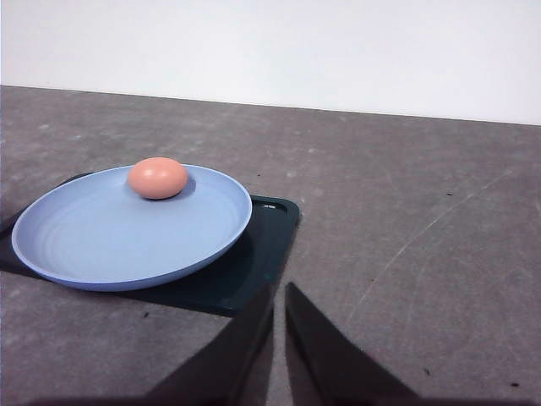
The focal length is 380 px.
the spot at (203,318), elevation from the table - 0 cm
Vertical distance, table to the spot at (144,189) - 3 cm
